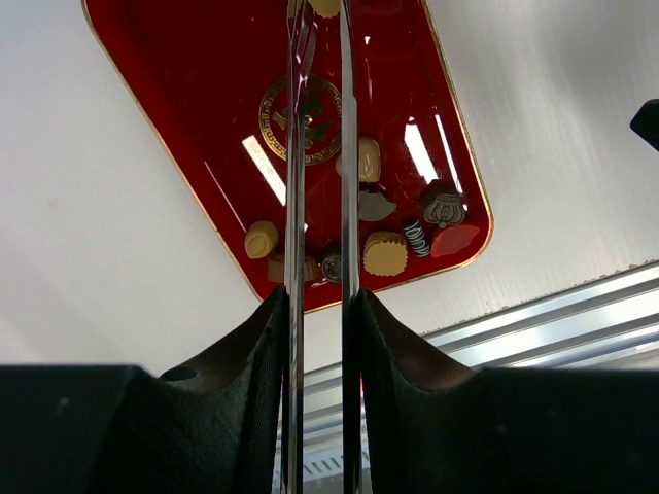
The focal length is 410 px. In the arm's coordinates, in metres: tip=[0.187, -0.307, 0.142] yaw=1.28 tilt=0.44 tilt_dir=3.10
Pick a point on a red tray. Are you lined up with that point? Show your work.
Red tray: pixel (202, 62)
Where the gripper would land: (345, 193)
Error right in the picture ≈ -0.087 m
Error up in the picture ≈ 0.077 m
Picture right, in the arm's axes = (cos(yaw), sin(yaw)) = (cos(1.28), sin(1.28)) = (0.287, 0.958)
Picture up, in the arm's axes = (-sin(yaw), cos(yaw)) = (-0.958, 0.287)
Move = error right × picture right + error up × picture up = -0.087 × (0.287, 0.958) + 0.077 × (-0.958, 0.287) = (-0.099, -0.061) m
Target = tip + move = (0.187, -0.307) + (-0.099, -0.061) = (0.088, -0.368) m
Distance to move = √((-0.099)² + (-0.061)²) = 0.116 m
Lined up (within 0.02 m)? 0.116 ≥ 0.02, so no
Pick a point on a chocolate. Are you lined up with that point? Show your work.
Chocolate: pixel (443, 208)
Where the gripper would land: (345, 193)
Error right in the picture ≈ 0.060 m
Error up in the picture ≈ -0.002 m
Picture right, in the arm's axes = (cos(yaw), sin(yaw)) = (cos(1.28), sin(1.28)) = (0.287, 0.958)
Picture up, in the arm's axes = (-sin(yaw), cos(yaw)) = (-0.958, 0.287)
Move = error right × picture right + error up × picture up = 0.060 × (0.287, 0.958) + (-0.002) × (-0.958, 0.287) = (0.019, 0.057) m
Target = tip + move = (0.187, -0.307) + (0.019, 0.057) = (0.206, -0.250) m
Distance to move = √(0.019² + 0.057²) = 0.060 m
Lined up (within 0.02 m)? 0.060 ≥ 0.02, so no
